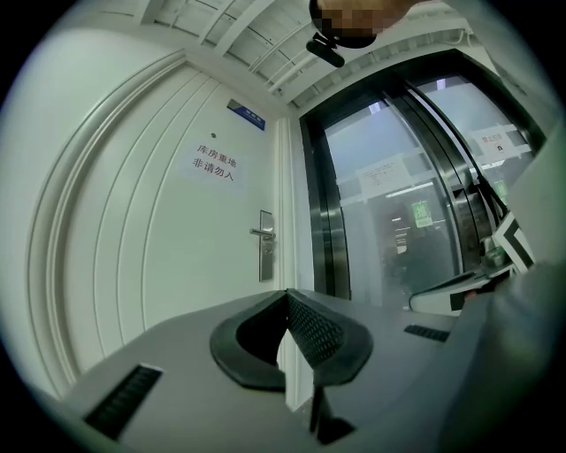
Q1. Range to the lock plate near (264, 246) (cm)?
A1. Approximately 60.8 cm

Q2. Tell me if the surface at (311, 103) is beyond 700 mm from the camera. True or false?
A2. True

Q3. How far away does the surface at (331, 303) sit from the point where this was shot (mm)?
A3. Approximately 80 mm

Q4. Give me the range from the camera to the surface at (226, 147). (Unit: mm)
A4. Approximately 566 mm

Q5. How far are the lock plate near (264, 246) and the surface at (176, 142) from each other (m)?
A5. Approximately 0.585 m

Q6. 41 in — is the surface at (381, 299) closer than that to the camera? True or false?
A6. True

